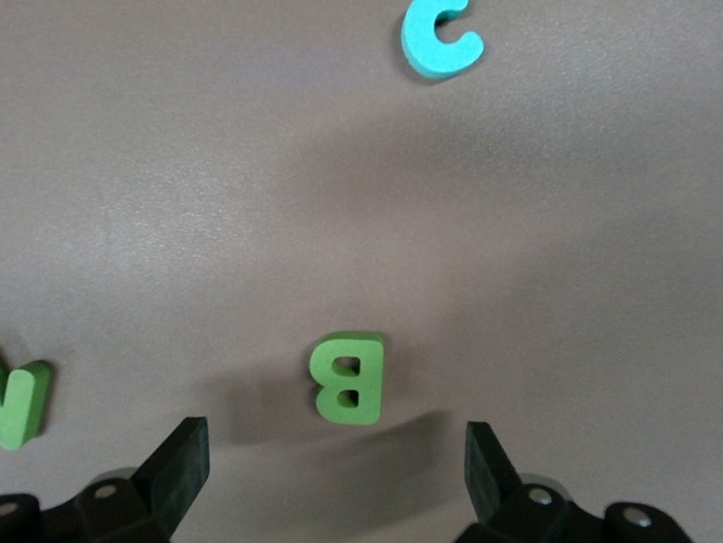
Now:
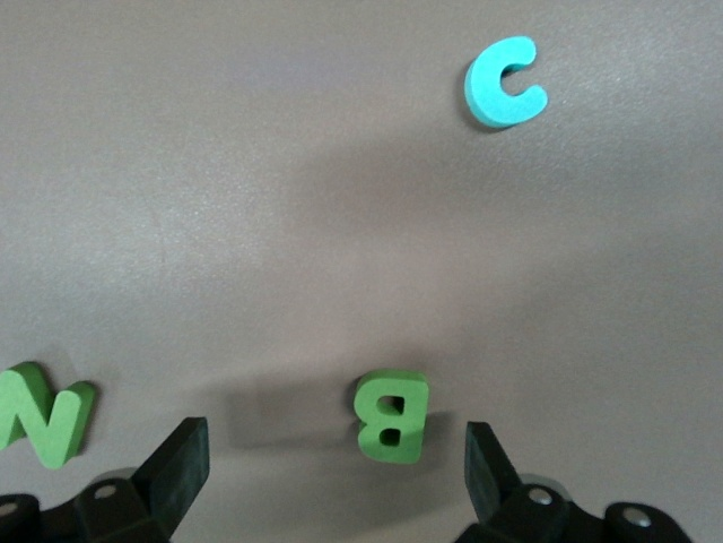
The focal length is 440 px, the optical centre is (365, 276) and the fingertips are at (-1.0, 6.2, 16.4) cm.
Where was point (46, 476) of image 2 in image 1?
[8, 458]
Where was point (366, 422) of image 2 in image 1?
[323, 384]
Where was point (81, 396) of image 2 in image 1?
[35, 375]
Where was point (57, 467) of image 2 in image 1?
[15, 448]
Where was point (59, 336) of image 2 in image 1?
[11, 317]
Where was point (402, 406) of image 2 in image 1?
[358, 367]
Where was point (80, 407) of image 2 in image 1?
[35, 386]
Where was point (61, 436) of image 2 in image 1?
[17, 416]
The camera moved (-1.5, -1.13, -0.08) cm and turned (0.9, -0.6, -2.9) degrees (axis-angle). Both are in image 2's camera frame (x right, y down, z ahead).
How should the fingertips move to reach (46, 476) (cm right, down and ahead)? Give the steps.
In image 1: (8, 458)
Lens distortion: small
Corrected for the turn = (8, 458) rotated by (-0.9, 0.6, 2.9) degrees = (4, 446)
Shift in x = 4 - 46 = -42 px
Pixels from centre = 4 - 365 = -361 px
Depth = (focal length * move right - pixels from centre * move ahead) / shift = (440 * (-1.5) - (-361) * (-0.08)) / (-42) = (-660 - 28.88) / (-42) = -688.88 / (-42) = 16.4 cm
Right of the camera ~ -12.0 cm
Down from the camera ~ 7.6 cm
Offset = (right, down, depth) - fingertips = (-12.0, 7.6, 16.4) - (-1.0, 6.2, 16.4) = (-11.0, 1.4, 0.0) cm
Between the fingers? no
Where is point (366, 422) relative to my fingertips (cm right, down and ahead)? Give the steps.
In image 1: (323, 384)
Lens distortion: small
Corrected for the turn = (323, 384) rotated by (-0.9, 0.6, 2.9) degrees = (322, 389)
Shift in x = 322 - 366 = -44 px
Pixels from centre = 322 - 365 = -43 px
Depth = (focal length * move right - pixels from centre * move ahead) / shift = (440 * (-1.5) - (-43) * (-0.08)) / (-44) = (-660 - 3.44) / (-44) = -663.44 / (-44) = 15.1 cm
Right of the camera = (x - centre x) * depth / focal length = (366 - 365) * 15.1 / 440 = 0.0 cm
Down from the camera = (y - centre y) * depth / focal length = (422 - 276) * 15.1 / 440 = 5.0 cm
Offset = (right, down, depth) - fingertips = (0.0, 5.0, 15.1) - (-1.0, 6.2, 16.4) = (1.0, -1.2, -1.3) cm
Between the fingers? maybe
